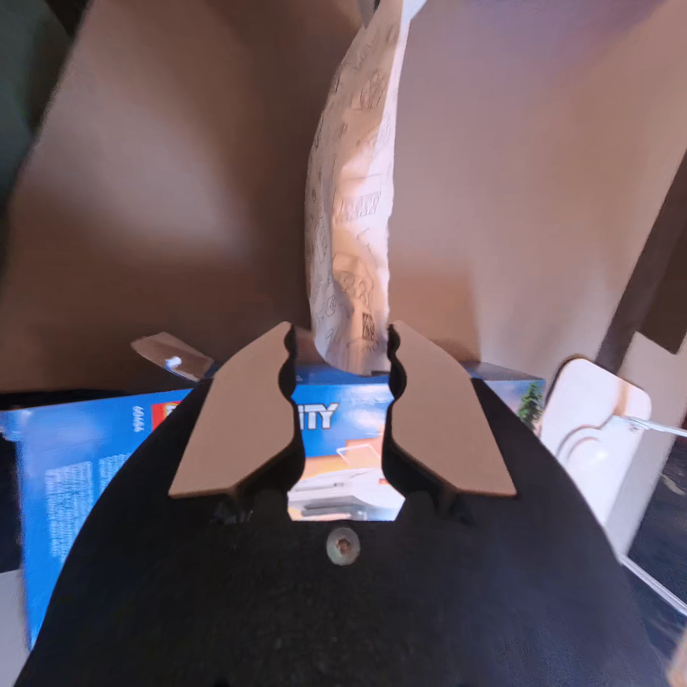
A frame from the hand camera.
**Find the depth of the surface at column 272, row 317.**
approximately 25.0 cm

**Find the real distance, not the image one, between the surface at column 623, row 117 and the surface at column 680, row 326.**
approximately 27.2 cm

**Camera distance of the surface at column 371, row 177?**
approximately 11.5 cm

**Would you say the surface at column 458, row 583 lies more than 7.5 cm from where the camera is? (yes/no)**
no

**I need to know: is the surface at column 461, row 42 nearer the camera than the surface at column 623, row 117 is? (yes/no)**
yes

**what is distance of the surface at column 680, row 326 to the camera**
approximately 38.2 cm

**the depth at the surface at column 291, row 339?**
approximately 11.7 cm

